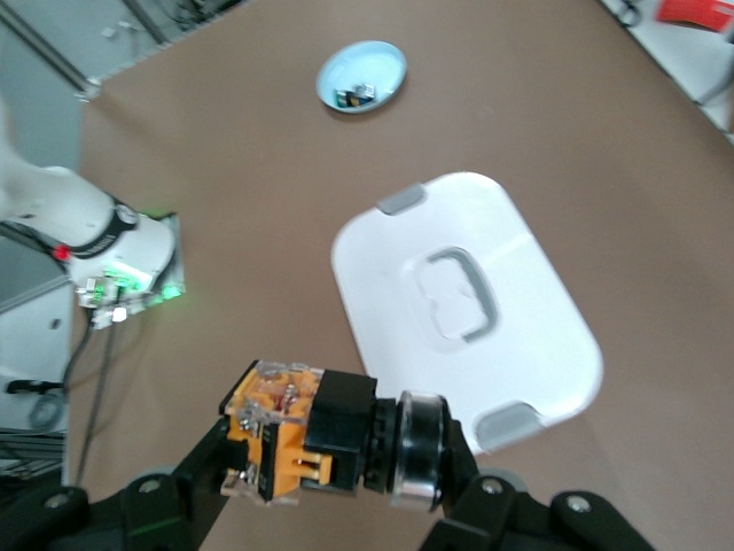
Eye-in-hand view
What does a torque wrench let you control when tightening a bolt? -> How much turning force is applied
Of the switch near 322,441 and point 483,91, which one is farther from the camera? -> point 483,91
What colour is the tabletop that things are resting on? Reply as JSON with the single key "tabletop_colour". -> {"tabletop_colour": "brown"}
Quick one: depth of point 588,130? -> 733 mm
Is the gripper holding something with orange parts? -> Yes, it's holding a black device with orange parts.
Depth of point 283,24 from the viewer? -> 1099 mm
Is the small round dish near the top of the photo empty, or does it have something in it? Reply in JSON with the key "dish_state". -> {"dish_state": "has something in it"}
